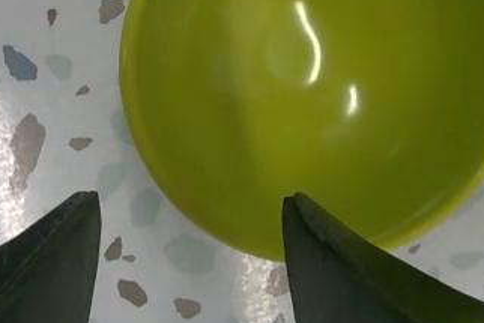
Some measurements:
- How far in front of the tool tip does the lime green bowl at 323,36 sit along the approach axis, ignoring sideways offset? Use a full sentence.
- The fingertips would draw even with the lime green bowl at 323,36 after a forward move of 7.7 centimetres.
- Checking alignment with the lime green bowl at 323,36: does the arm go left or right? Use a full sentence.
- In the photo, the lime green bowl at 323,36 is found to the right of the gripper.
